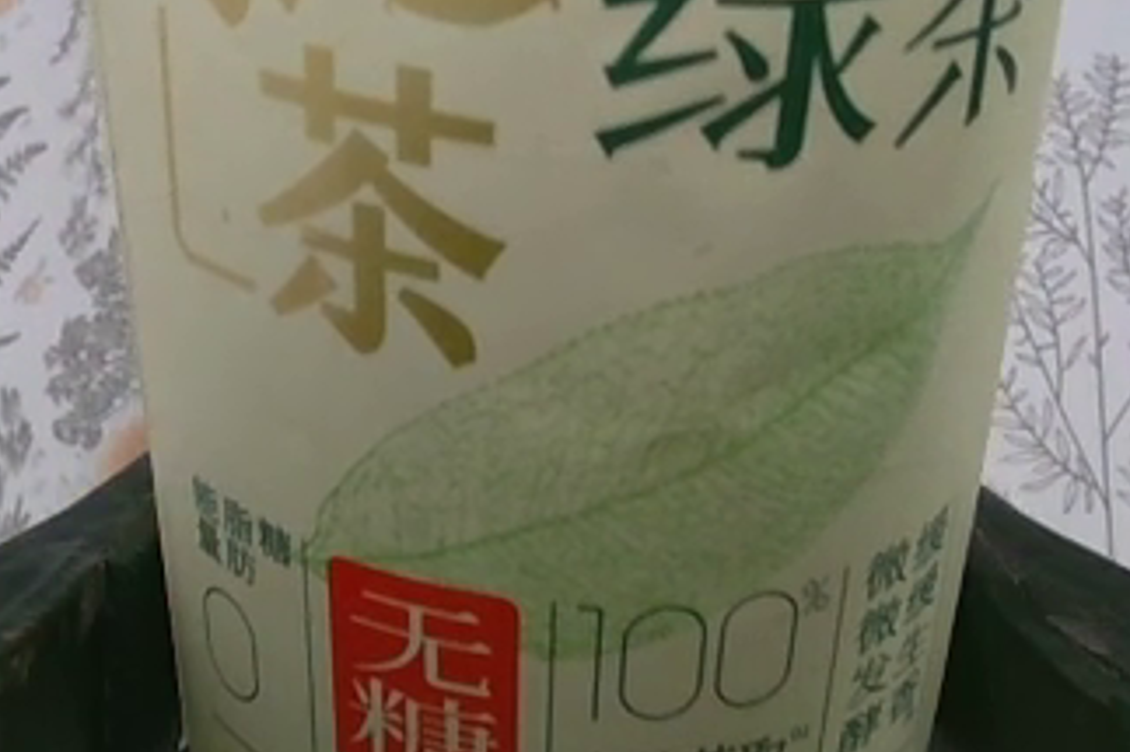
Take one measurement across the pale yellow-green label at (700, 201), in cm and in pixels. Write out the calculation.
True span ~ 5.4 cm
Endpoints: (124, 201), (1026, 201)
Span in the image = 1026 - 124 = 902 px
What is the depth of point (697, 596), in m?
0.081
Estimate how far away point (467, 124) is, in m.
0.069
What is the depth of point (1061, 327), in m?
0.354
